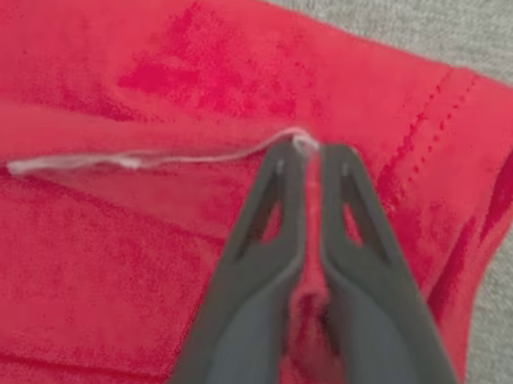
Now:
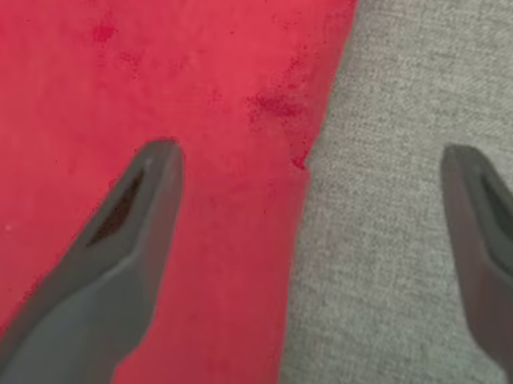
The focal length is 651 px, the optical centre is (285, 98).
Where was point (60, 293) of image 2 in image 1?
on the gripper
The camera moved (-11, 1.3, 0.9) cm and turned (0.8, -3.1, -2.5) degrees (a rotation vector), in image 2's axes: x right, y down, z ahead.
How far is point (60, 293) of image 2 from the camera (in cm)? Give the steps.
In image 1: it moves with the camera, so can't triangulate
Estimated depth ~ 7.4 cm
